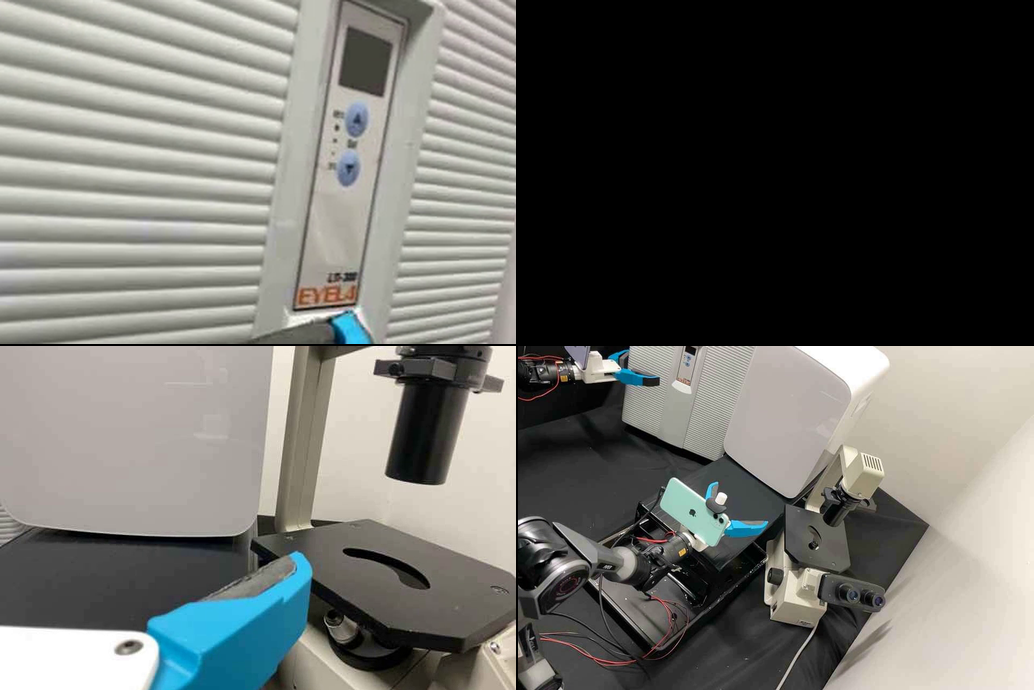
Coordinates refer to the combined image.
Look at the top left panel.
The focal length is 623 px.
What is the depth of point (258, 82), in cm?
20.5
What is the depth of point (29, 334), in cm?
17.4
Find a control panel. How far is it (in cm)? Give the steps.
Pixel: (354, 157)
Edges: (323, 308), (374, 11)
Size in the image = √((374 − 323)² + (308 − 11)²) = 301 px
True size ≈ 11.5 cm
Depth = focal length × true size ÷ size in the image = 623 × 11.5 ÷ 301 = 23.8 cm
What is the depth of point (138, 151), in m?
0.183
